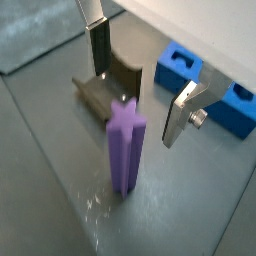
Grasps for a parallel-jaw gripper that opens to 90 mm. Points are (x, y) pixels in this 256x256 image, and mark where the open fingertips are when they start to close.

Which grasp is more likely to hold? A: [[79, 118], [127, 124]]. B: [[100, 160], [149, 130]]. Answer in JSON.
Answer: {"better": "B", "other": "finger_hits_object"}

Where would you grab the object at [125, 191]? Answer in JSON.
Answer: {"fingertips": [[100, 136], [152, 140]]}

